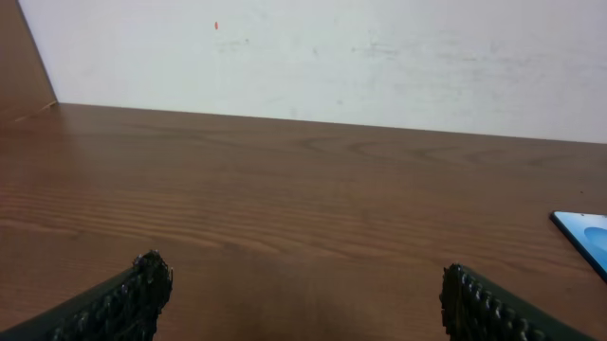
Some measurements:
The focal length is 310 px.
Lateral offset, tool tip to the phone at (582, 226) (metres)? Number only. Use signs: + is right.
+0.335
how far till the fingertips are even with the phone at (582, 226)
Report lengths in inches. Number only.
9.1
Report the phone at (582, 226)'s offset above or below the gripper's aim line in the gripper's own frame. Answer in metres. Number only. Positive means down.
+0.151
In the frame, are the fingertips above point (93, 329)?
yes
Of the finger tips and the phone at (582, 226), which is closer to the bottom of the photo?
the finger tips
